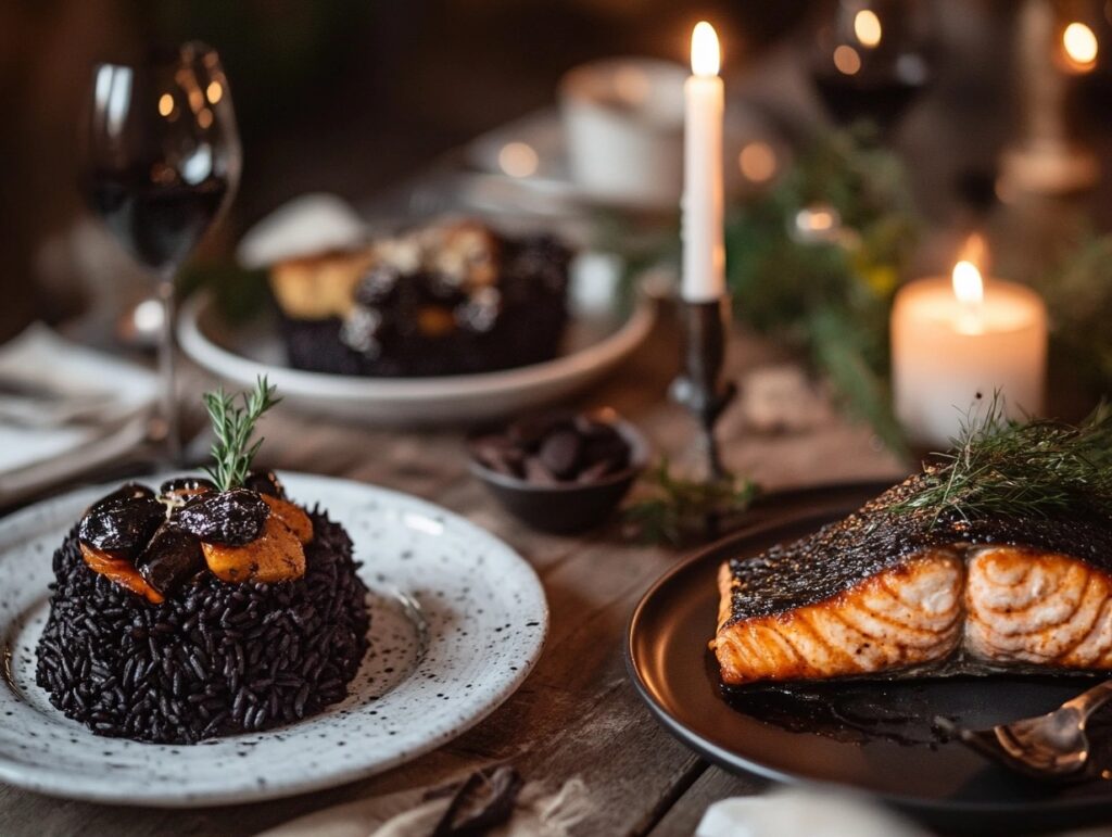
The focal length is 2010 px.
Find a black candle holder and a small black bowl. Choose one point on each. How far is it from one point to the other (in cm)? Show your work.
Black candle holder: pixel (705, 373), depth ≈ 104.4 cm
Small black bowl: pixel (568, 495), depth ≈ 98.7 cm
Offset across the image ≈ 9.4 cm
Depth offset = 104.4 - 98.7 = 5.7 cm
Straight-line distance = sqrt(offset across the image^2 + depth offset^2) = sqrt(9.4^2 + 5.7^2) = 11.0 cm
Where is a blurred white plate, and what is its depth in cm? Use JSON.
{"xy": [412, 394], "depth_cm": 109.7}
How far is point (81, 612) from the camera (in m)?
0.825
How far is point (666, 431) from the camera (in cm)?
113.7
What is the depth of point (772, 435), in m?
1.129
